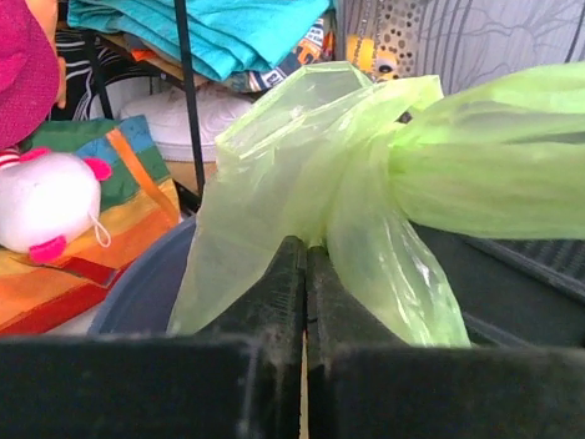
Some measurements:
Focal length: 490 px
range the surface at column 327, row 237 to the surface at column 120, row 139	22.6 inches
camera range to the surface at column 442, row 433	1.2 inches
direct distance the surface at column 442, row 433–the surface at column 121, row 353	0.9 inches
range to the surface at column 121, row 353	1.4 inches
